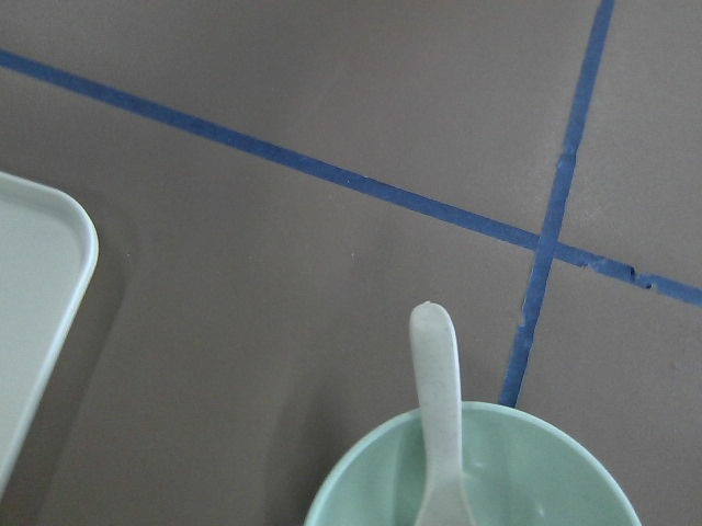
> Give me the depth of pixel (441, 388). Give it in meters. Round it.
The depth is 0.25m.
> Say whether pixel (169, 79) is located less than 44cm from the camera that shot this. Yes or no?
Yes.
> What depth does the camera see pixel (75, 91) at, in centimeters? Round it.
Roughly 29cm.
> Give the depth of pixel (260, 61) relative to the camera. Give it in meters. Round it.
Roughly 0.30m from the viewpoint.
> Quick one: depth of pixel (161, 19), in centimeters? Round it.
Depth: 30cm.
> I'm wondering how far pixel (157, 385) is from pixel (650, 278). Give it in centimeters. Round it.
26cm
